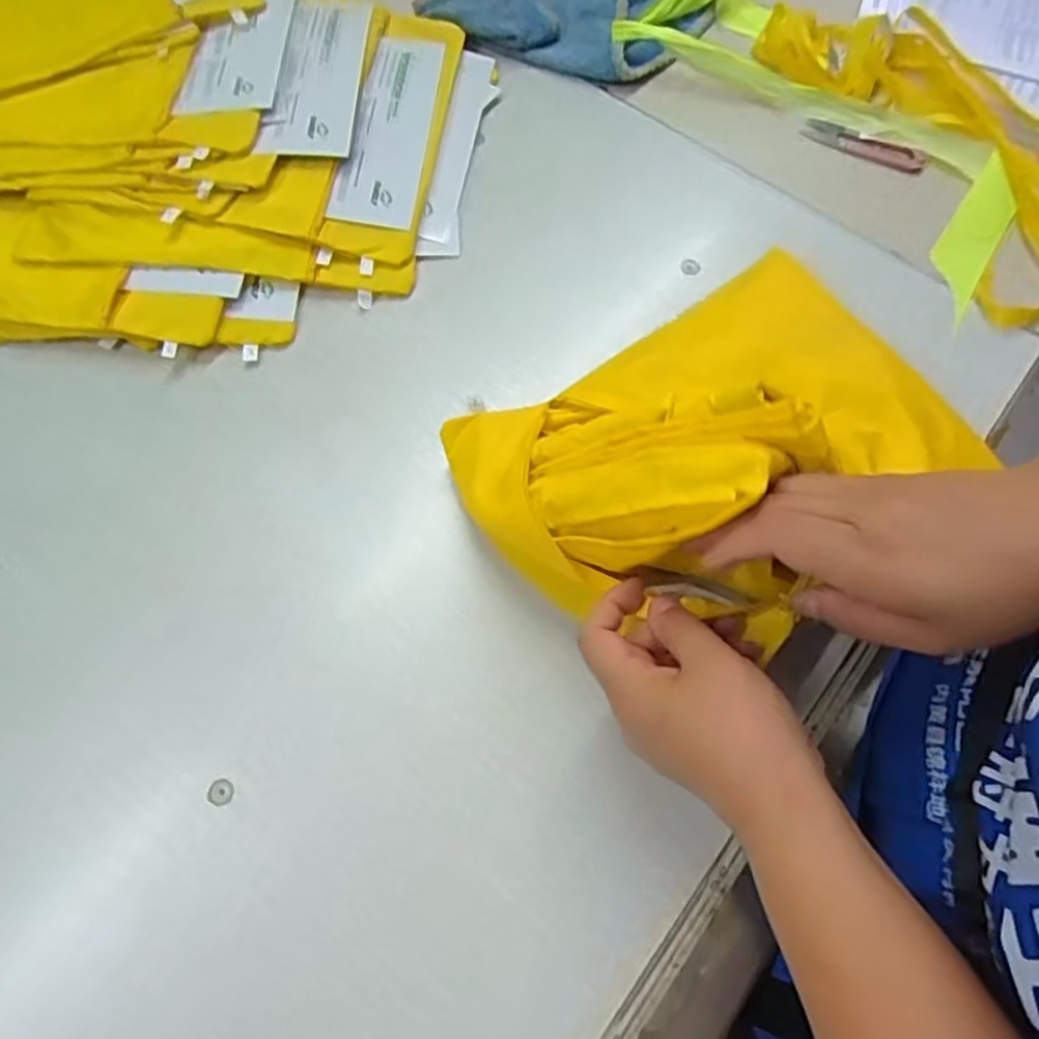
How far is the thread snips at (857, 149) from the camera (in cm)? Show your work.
Opposite edges: (803, 127), (924, 167)
Actual size ≈ 11.0 cm
Size in the image = √((924 − 803)² + (167 − 127)²) = 127 px
Focal length ≈ 720 px
Depth = focal length × actual size / size in the image = 720 × 11.0 / 127 = 62.4 cm
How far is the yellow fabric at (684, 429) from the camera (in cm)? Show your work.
Opposite edges: (542, 595), (864, 323)
Actual size ≈ 23.0 cm
Size in the image = √((864 − 542)² + (595 − 323)²) = 422 px
Depth = focal length × actual size / size in the image = 720 × 23.0 / 422 = 39.2 cm
